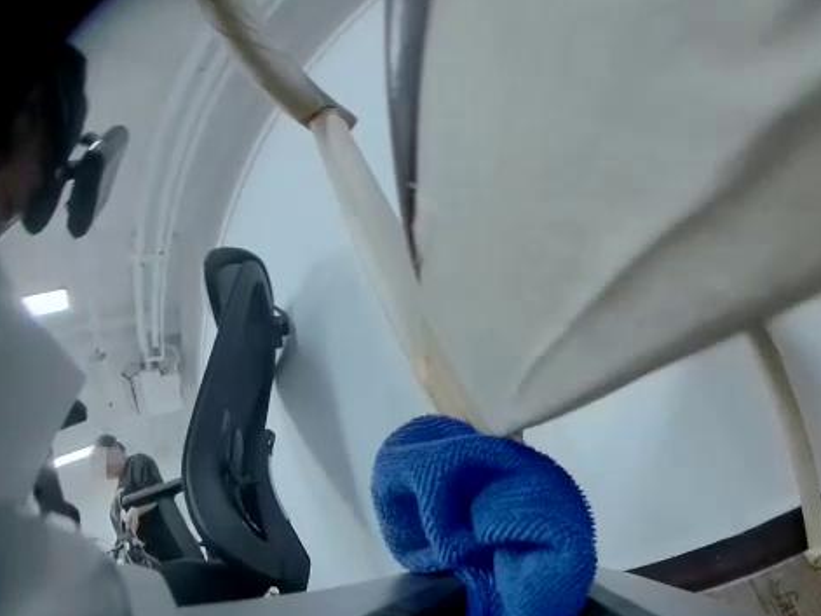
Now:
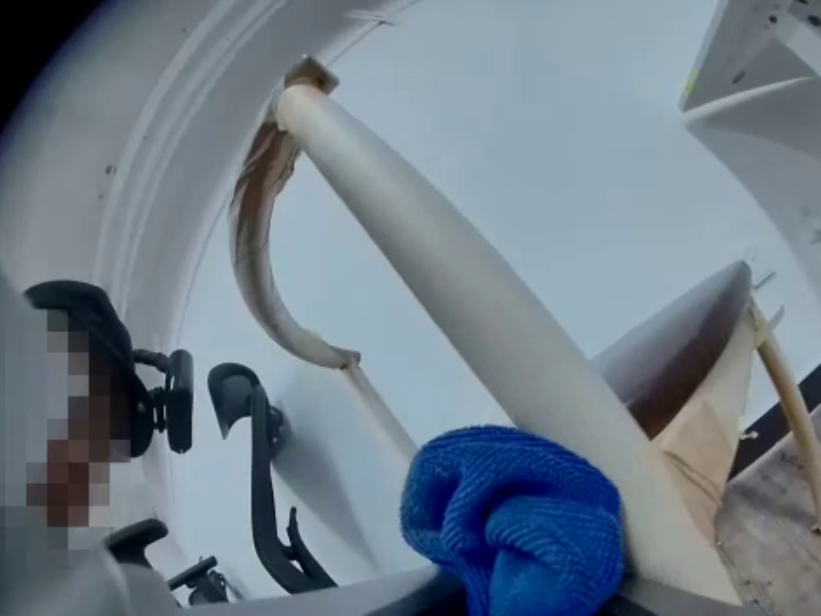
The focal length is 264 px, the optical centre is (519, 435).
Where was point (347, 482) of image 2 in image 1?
[345, 412]
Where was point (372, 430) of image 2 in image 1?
[382, 335]
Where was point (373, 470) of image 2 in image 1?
[377, 395]
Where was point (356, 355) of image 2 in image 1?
[342, 107]
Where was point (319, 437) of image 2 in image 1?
[323, 349]
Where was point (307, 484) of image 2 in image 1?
[306, 412]
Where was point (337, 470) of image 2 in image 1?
[336, 394]
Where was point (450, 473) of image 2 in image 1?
moved
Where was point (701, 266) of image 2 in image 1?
out of view
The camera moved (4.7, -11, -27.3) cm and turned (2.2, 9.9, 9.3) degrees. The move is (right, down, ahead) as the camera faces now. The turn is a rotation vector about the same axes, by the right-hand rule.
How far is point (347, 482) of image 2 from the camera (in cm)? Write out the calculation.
Match in image 1: (345, 412)
Lens distortion: too large to triangulate
Estimated depth ≈ 75.6 cm
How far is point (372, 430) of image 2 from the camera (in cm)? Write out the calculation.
Match in image 1: (382, 335)
Lens distortion: too large to triangulate
Estimated depth ≈ 68.7 cm
